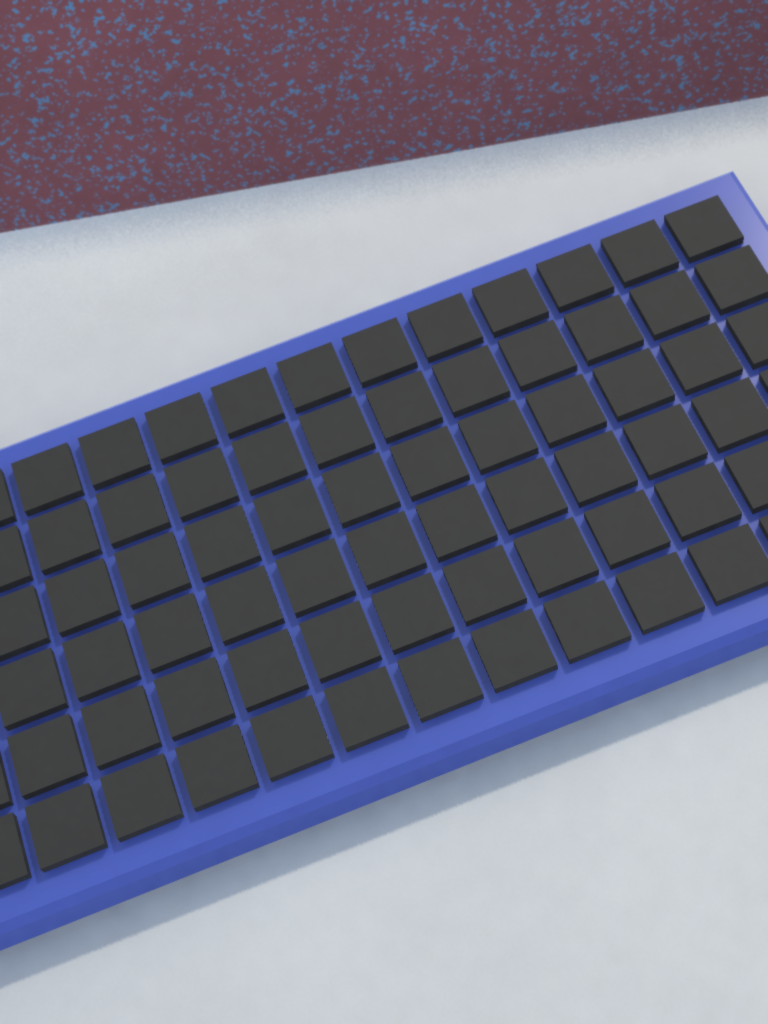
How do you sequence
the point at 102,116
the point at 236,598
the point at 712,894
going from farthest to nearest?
the point at 102,116
the point at 236,598
the point at 712,894

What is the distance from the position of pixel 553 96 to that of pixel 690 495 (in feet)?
0.945

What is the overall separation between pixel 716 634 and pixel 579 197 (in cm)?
15.0

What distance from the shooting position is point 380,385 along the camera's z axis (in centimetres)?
41.4

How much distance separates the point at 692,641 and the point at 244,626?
0.109m

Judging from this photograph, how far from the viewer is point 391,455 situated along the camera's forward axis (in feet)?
1.335

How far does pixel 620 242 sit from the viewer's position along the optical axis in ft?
1.397

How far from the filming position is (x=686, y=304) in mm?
413

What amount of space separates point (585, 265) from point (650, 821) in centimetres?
15.1

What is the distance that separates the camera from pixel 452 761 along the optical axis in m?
0.371

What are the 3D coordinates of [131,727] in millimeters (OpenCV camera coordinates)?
(-61, 52, 376)

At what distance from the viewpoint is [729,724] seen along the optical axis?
37.5 centimetres

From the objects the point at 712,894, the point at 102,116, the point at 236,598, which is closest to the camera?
the point at 712,894

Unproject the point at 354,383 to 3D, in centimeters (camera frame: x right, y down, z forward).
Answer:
(-0.8, -3.5, 41.9)

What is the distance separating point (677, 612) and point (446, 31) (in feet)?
0.989

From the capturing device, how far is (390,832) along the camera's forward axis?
1.224 feet

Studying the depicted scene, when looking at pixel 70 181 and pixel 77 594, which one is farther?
pixel 70 181

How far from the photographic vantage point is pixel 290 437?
1.345 ft

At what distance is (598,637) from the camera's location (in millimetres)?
371

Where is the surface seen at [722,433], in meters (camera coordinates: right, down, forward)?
(0.085, -0.020, 0.393)

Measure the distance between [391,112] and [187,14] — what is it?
0.095 m

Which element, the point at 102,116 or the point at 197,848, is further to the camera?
the point at 102,116

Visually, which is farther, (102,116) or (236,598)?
(102,116)
